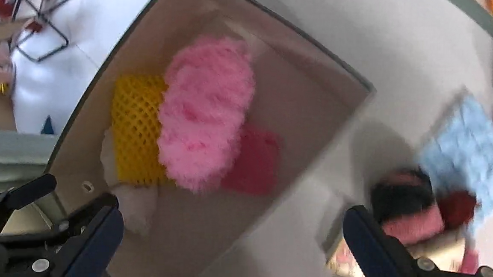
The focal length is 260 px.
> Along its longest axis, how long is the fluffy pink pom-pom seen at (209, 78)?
14.1 cm
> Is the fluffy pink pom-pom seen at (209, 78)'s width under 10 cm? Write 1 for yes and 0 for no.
1
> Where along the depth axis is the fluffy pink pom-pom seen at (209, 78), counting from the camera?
22.4 cm
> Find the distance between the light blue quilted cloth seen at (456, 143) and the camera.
19.8 cm
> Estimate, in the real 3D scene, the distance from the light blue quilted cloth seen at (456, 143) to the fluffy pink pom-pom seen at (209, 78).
25.9 cm
